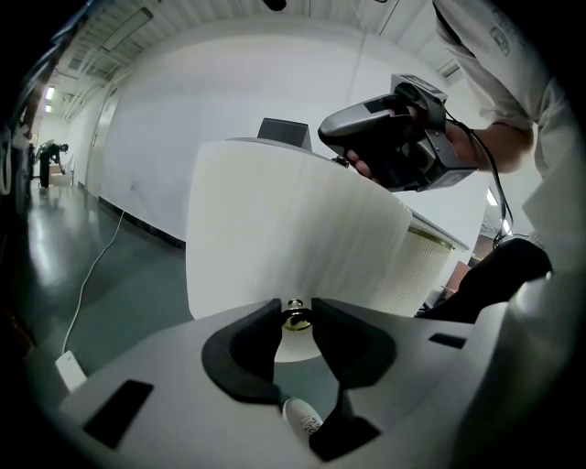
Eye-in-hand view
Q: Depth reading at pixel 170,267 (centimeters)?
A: 83.2
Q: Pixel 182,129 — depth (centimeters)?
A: 78.9
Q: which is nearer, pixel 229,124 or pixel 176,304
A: pixel 176,304
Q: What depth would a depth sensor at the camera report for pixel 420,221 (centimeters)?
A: 37.1
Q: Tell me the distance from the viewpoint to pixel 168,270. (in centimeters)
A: 79.3
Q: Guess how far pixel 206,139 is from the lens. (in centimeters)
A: 80.8
